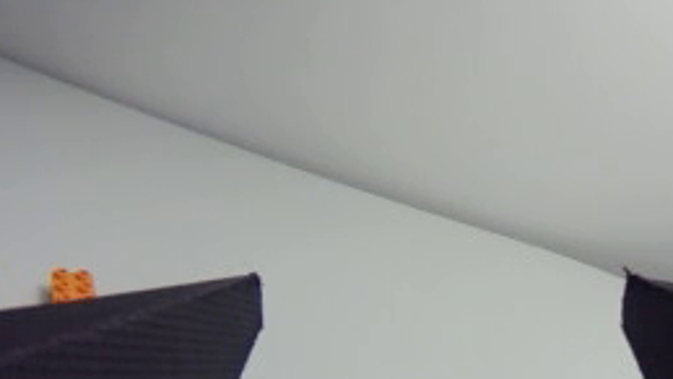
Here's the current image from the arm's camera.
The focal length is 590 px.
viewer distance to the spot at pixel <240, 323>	4.1 in
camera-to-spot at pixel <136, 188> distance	23.8 in
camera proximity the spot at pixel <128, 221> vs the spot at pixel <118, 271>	the spot at pixel <118, 271>
